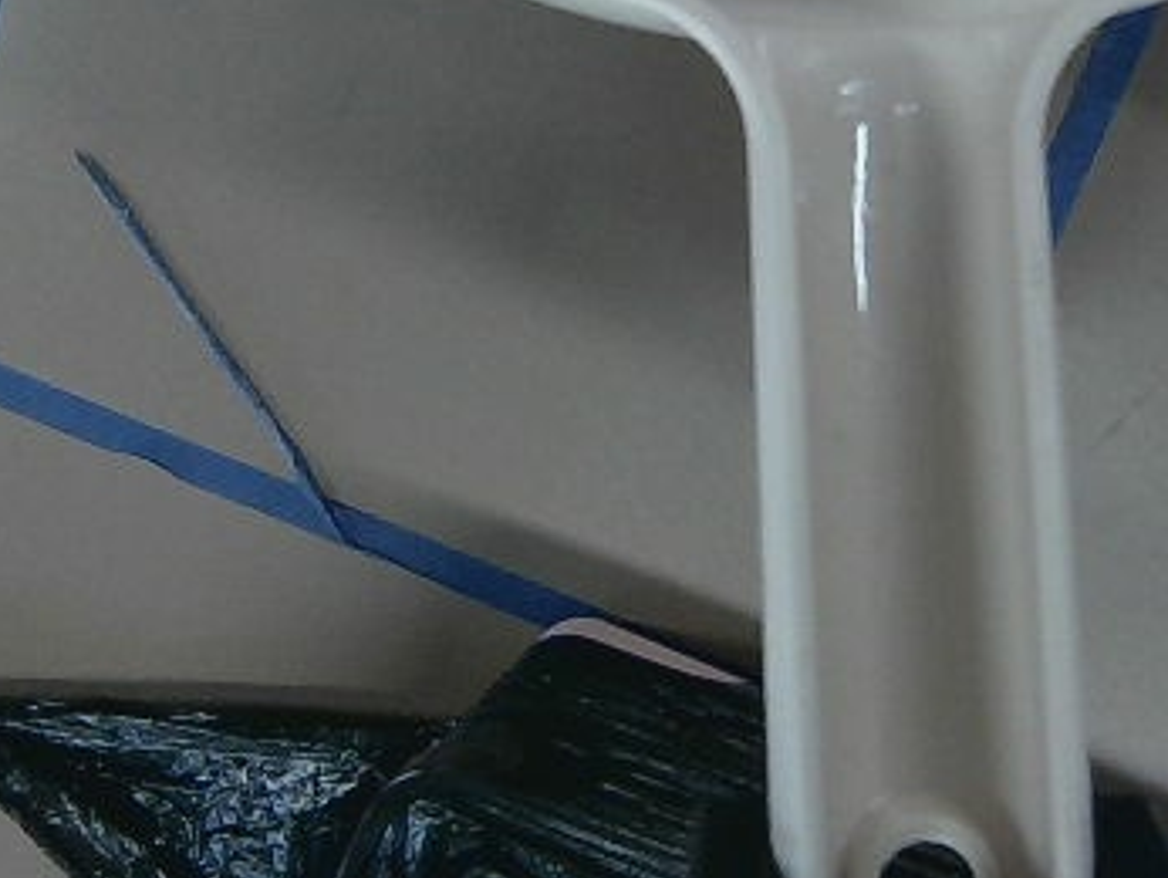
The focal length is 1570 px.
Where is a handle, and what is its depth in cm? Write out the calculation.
Position in the image: (909, 423)
Opposite edges: (766, 600), (1066, 584)
Size in pixels = √((1066 − 766)² + (600 − 584)²) = 300 px
Physical size ≈ 2.8 cm
Depth = focal length × physical size / size in pixels = 1570 × 2.8 / 300 = 14.7 cm
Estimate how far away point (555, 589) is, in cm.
36.6
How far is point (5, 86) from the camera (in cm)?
35.3
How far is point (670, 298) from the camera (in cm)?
35.2
